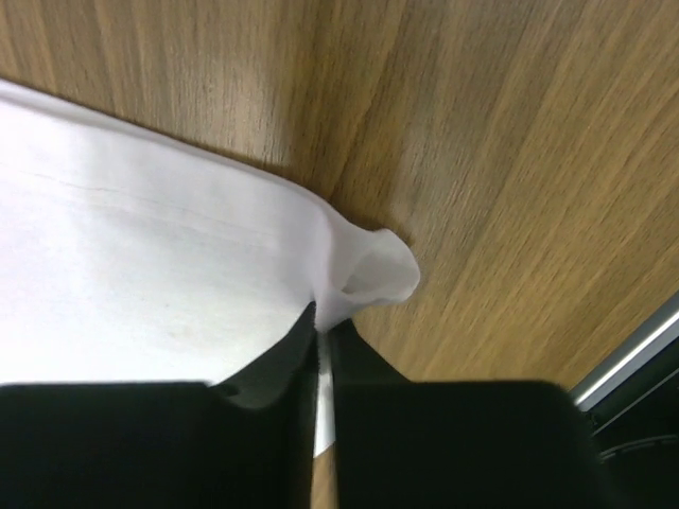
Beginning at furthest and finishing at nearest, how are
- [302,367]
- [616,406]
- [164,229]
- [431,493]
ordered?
[616,406] > [164,229] > [302,367] > [431,493]

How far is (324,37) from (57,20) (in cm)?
5.9

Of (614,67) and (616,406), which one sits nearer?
(614,67)

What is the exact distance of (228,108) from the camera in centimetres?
10.4

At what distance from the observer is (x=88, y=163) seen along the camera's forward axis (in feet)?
0.364

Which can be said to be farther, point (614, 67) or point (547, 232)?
point (547, 232)

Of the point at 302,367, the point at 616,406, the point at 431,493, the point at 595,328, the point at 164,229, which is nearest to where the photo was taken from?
the point at 431,493

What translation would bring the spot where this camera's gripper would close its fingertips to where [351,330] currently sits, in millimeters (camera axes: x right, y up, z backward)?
(9, 0, 35)

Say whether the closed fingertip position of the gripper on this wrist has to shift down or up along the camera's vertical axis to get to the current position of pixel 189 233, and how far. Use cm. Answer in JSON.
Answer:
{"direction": "up", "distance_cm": 2.7}

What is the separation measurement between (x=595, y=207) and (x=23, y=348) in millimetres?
216

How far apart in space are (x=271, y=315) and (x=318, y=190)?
0.054m

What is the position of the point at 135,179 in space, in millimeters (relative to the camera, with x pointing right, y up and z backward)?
(-57, 21, -114)

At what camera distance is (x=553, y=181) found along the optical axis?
0.118m

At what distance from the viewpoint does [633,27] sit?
0.093m

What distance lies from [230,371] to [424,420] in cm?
15.7

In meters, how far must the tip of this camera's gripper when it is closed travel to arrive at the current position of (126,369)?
0.095

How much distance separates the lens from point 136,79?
0.099m

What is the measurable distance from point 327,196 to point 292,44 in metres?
0.042

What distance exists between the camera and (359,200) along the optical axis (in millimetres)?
122

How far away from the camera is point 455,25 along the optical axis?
9.2 centimetres

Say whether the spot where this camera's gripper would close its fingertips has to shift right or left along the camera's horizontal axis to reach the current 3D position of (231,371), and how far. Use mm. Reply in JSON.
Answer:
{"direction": "left", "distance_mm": 41}

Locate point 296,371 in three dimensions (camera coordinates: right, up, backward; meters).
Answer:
(-0.010, -0.024, -0.086)

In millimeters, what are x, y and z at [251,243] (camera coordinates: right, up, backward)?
(-28, 4, -129)

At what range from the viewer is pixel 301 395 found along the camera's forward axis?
0.270 feet

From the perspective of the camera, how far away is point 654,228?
0.421 ft

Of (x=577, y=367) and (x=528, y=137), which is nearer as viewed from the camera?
(x=528, y=137)

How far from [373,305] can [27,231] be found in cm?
11.0
